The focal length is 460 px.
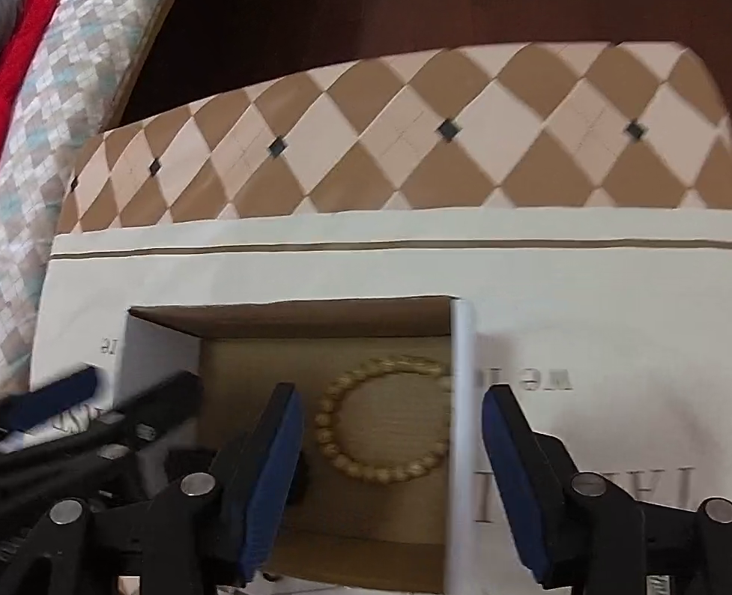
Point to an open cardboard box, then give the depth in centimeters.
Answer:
(380, 555), 20.0 centimeters

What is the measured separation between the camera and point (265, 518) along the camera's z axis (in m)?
0.083

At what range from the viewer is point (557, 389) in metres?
0.223

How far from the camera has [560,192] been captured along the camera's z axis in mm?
246

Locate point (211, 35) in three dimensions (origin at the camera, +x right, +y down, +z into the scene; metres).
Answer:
(-0.435, -0.712, 1.075)

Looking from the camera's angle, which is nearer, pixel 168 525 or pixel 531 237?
pixel 168 525

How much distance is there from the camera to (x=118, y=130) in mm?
384

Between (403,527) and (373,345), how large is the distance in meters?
0.103

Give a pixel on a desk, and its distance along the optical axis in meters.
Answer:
[470,121], 0.274 meters

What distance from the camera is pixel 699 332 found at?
0.670 feet

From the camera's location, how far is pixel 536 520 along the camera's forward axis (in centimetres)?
7.2

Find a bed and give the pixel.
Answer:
(43, 68)

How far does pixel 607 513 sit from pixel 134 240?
0.364 metres

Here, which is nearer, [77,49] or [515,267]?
[515,267]

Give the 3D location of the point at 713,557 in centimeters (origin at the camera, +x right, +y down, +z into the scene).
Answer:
(5.6, 4.4, 5.1)

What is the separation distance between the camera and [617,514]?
0.215 feet

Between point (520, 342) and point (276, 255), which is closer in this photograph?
point (520, 342)

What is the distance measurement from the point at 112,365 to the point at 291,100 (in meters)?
0.243

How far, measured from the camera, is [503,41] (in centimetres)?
80.4

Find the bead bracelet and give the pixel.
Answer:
(380, 420)

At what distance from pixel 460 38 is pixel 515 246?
0.783 m
